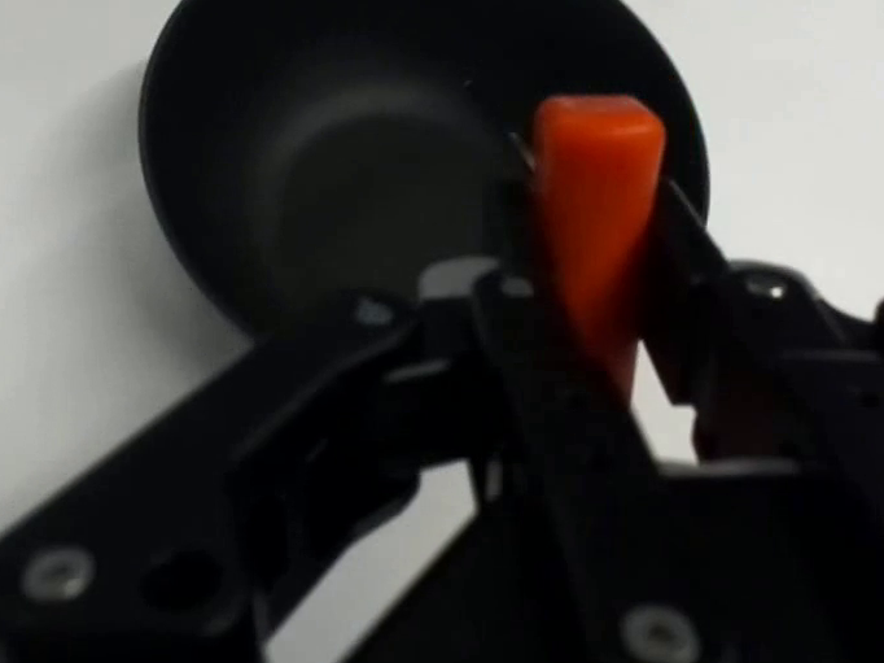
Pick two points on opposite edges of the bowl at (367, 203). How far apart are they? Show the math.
Actual size ≈ 18.1 cm
Edges: (143, 171), (644, 27)
Apparent size = √((644 − 143)² + (171 − 27)²) = 521 px
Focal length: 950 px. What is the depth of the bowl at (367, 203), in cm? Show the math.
Distance = focal length × actual size / apparent size = 950 × 18.1 / 521 = 33.0 cm
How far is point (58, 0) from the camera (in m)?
0.39
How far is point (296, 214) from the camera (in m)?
0.34
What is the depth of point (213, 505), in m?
0.09
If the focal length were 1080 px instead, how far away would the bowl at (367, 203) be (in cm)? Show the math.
Distance = focal length × actual size / apparent size = 1080 × 18.1 / 521 = 37.5 cm
